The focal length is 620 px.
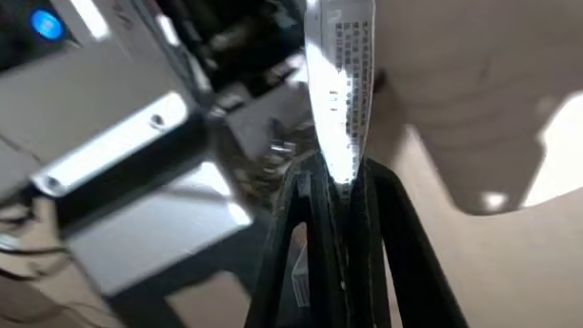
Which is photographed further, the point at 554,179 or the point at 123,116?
the point at 123,116

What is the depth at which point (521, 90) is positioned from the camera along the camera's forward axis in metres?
0.273

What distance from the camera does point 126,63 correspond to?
365 millimetres

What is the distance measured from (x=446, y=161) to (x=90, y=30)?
0.220 m

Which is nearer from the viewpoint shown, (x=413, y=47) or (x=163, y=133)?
(x=413, y=47)

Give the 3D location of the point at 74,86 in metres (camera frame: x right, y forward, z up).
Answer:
(-0.107, 0.303, 0.038)

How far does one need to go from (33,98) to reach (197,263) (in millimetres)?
206

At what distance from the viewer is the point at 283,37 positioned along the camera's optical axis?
860 mm

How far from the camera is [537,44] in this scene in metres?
0.264

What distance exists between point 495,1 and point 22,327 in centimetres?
146.0

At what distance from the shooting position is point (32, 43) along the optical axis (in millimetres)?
431

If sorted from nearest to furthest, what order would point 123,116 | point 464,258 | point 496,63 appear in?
point 496,63, point 123,116, point 464,258

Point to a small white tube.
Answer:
(340, 40)

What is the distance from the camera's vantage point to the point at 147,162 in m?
0.427

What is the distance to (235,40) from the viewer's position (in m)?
0.850

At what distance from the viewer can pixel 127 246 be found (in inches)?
17.58

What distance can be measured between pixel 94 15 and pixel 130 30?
0.091 feet

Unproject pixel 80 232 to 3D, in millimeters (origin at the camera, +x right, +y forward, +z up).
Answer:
(-157, 451, -50)
